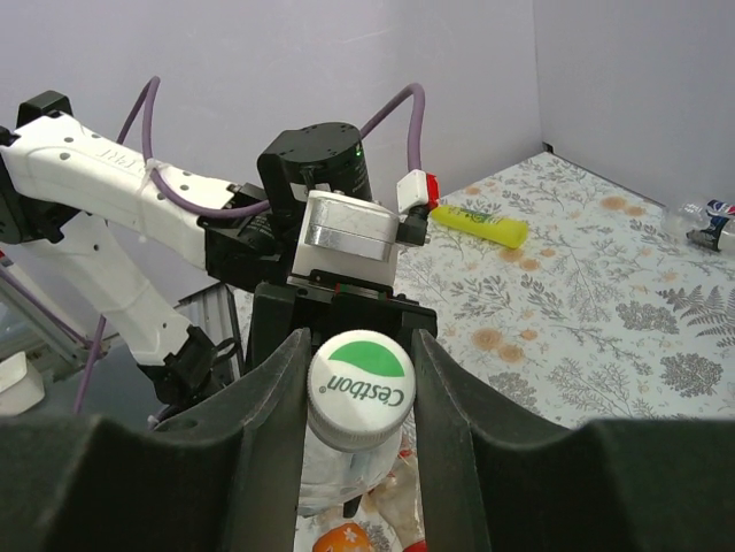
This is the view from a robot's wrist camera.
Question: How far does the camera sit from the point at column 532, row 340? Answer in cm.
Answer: 58.9

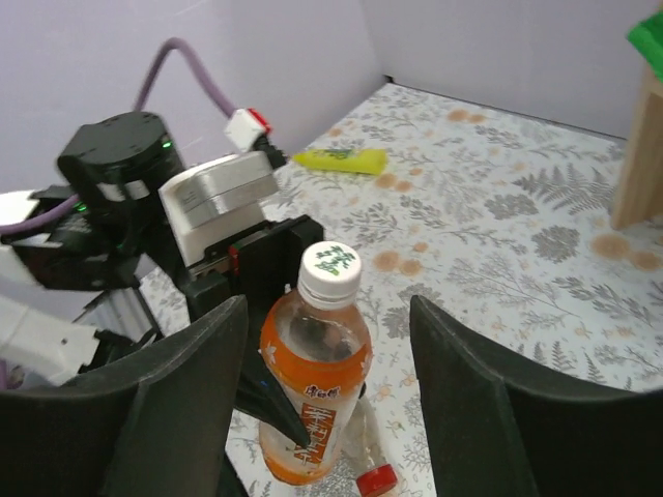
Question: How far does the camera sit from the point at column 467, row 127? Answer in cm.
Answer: 74.2

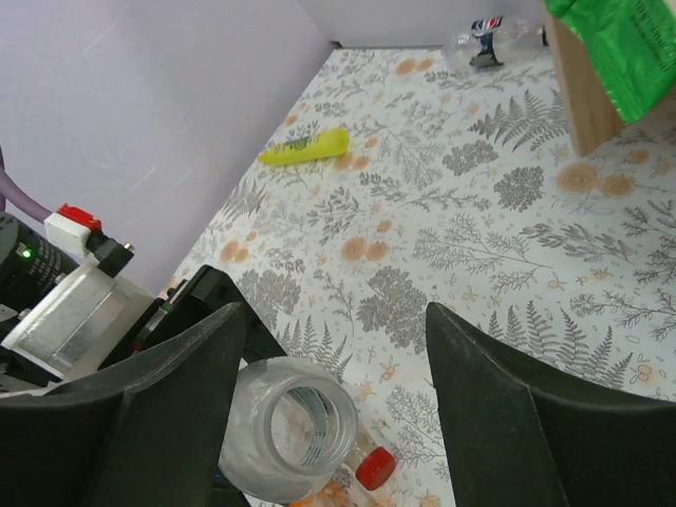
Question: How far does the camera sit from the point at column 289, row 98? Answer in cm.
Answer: 90.8

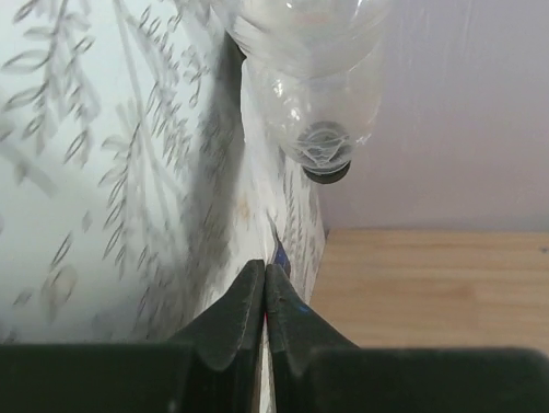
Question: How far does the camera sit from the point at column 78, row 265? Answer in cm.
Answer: 8.9

